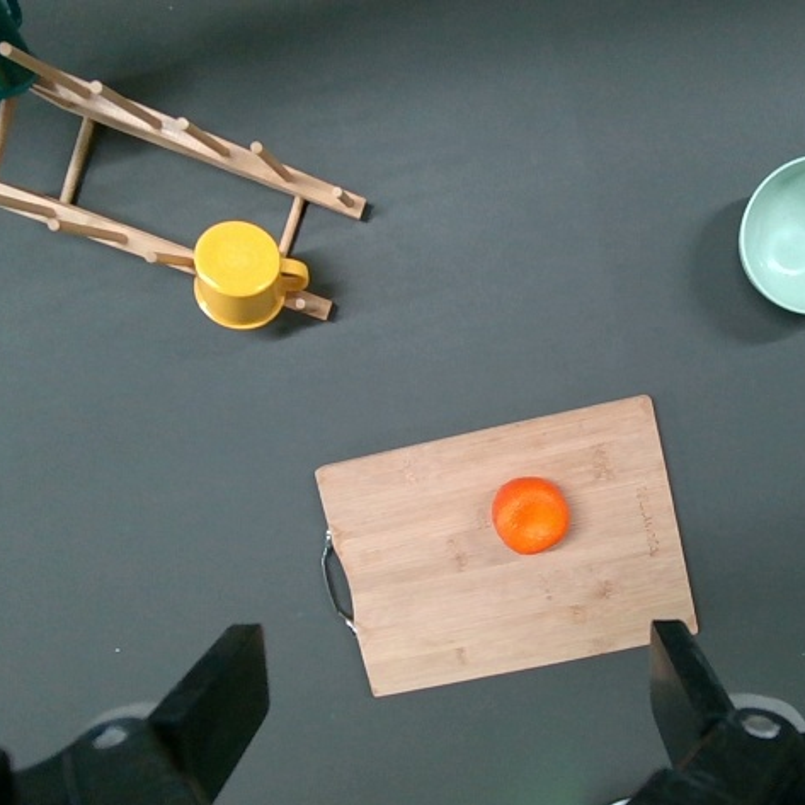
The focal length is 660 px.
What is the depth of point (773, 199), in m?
0.59
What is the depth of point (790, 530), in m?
0.64
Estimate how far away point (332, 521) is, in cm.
64.6
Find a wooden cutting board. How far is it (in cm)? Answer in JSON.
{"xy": [463, 594], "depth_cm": 64.7}
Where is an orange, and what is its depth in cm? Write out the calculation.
Pixel: (530, 514)
Endpoints: (490, 515), (570, 515)
Size in the image = 570 - 490 = 80 px
True size ≈ 7.1 cm
Distance from the camera = focal length × true size / size in the image = 660 × 7.1 / 80 = 58.6 cm
